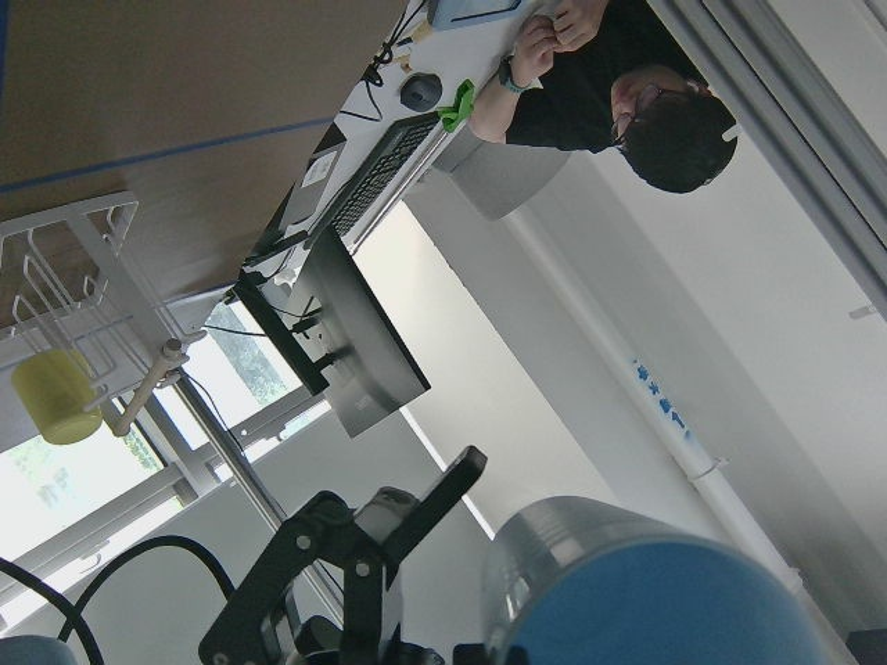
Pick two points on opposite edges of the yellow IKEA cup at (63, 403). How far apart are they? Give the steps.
Physical size ≈ 9.9 cm
Edge pixels: (39, 353), (81, 438)
Size in the image = sqrt((81 - 39)^2 + (438 - 353)^2) = 95 px
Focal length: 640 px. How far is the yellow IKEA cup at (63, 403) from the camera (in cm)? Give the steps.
Depth = focal length * physical size / size in the image = 640 * 9.9 / 95 = 66.7 cm
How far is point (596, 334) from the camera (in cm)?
256.1
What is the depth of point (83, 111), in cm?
50.9
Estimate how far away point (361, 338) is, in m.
1.123
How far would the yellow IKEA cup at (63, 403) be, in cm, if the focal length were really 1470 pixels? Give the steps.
Depth = focal length * physical size / size in the image = 1470 * 9.9 / 95 = 153.2 cm
